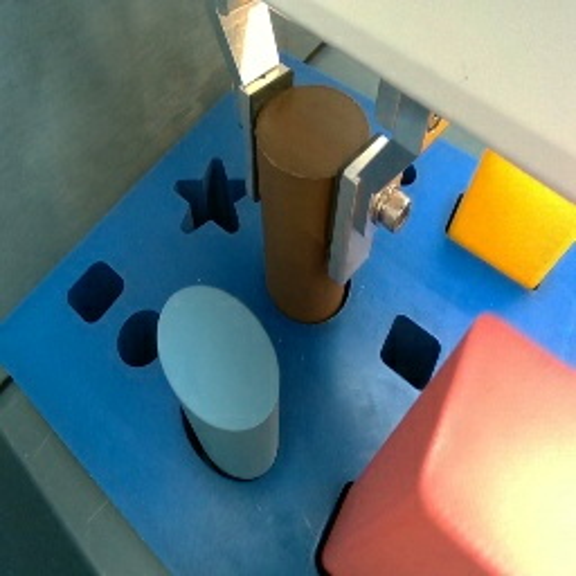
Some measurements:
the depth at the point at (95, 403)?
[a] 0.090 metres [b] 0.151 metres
[b] 0.151 metres

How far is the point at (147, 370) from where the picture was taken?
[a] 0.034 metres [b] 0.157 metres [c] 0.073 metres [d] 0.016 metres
[b] 0.157 metres

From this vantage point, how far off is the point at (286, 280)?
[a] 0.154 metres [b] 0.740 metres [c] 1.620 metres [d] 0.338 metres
[a] 0.154 metres

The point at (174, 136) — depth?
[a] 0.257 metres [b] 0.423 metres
[a] 0.257 metres

